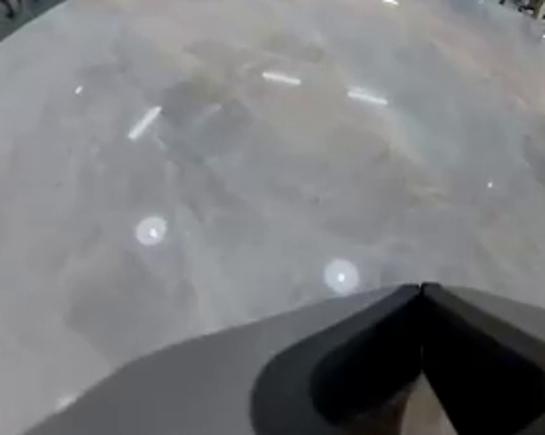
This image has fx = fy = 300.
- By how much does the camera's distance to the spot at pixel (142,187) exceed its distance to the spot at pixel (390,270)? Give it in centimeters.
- 3.1 cm
